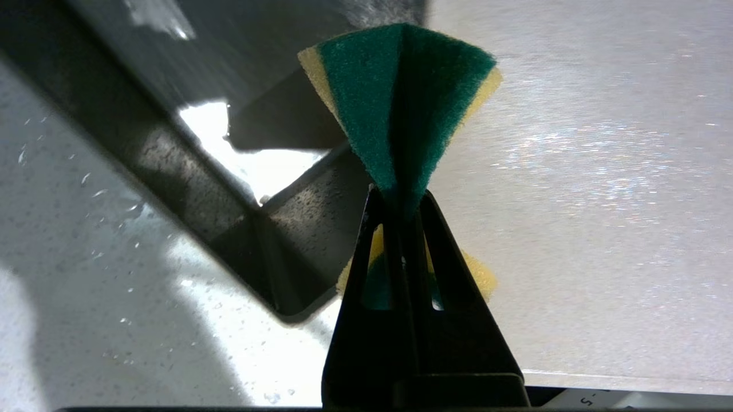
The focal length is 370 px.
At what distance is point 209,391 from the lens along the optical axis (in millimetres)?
273

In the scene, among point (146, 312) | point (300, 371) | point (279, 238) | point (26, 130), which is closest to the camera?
point (26, 130)

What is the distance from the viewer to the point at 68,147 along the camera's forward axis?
19.9cm

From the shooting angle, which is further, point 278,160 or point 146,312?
point 278,160

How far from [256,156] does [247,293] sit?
21.8 cm

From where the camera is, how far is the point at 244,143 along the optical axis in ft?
1.41

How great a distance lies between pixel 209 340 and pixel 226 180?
21.7cm

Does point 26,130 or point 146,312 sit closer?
point 26,130

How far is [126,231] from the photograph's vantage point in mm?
222

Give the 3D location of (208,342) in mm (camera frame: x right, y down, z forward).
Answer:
(-113, 94, 261)

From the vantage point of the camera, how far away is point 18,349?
0.22m

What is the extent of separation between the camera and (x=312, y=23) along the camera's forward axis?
42.6 cm

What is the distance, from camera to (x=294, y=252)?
0.38 metres

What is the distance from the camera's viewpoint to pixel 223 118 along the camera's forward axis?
41.4 centimetres

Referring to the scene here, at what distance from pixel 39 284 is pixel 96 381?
0.07 meters

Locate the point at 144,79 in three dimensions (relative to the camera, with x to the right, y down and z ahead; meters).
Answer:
(-0.226, -0.132, 0.374)

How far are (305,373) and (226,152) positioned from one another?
0.848ft

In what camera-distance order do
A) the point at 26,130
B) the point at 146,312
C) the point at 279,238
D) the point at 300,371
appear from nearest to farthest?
1. the point at 26,130
2. the point at 146,312
3. the point at 300,371
4. the point at 279,238

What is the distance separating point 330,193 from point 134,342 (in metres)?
0.25

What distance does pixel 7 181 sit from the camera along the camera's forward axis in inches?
7.54

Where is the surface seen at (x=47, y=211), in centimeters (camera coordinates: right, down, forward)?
(-17.5, 0.1, 20.2)

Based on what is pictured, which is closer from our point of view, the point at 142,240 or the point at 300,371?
the point at 142,240

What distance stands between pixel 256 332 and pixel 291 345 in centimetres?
3.1
